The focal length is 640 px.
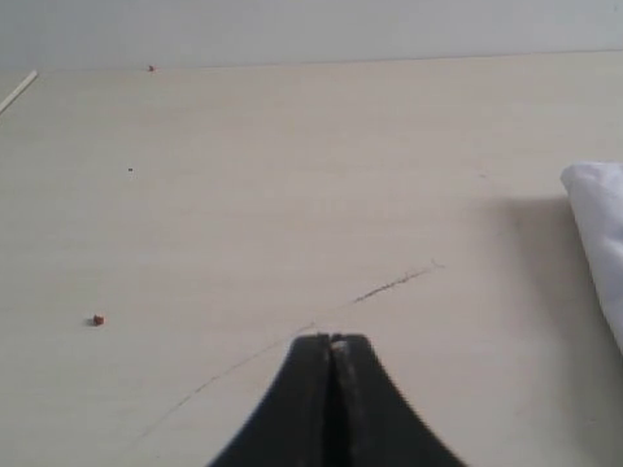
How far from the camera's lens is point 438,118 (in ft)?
1.826

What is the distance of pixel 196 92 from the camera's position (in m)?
0.631

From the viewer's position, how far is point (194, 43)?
65.9 cm

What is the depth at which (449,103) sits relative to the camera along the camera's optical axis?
1.896ft

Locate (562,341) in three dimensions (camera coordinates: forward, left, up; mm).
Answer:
(342, -134, -58)

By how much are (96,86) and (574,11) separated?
0.484m

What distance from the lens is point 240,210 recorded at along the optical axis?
1.516 ft

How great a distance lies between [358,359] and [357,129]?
0.461m

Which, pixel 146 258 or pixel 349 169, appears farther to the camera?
pixel 349 169

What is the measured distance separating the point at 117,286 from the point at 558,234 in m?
0.284

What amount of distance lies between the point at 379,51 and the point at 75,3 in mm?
306

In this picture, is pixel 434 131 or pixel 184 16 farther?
pixel 184 16

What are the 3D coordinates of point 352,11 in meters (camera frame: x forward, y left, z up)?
(0.629, -0.041, 0.221)

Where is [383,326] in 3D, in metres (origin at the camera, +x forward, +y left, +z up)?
(0.361, -0.041, -0.052)

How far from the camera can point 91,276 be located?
41.5 cm

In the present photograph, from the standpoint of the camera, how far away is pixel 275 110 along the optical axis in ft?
1.931

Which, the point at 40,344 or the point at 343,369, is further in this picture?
the point at 40,344

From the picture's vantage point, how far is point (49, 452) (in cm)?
31.2

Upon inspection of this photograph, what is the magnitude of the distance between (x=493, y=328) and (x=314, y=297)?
0.342ft

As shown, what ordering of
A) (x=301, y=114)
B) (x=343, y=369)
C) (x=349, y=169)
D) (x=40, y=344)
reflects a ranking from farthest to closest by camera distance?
(x=301, y=114) → (x=349, y=169) → (x=40, y=344) → (x=343, y=369)

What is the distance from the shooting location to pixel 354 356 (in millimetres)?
106

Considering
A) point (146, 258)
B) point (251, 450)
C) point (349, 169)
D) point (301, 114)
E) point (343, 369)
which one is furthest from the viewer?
point (301, 114)

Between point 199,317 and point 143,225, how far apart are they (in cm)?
11.0
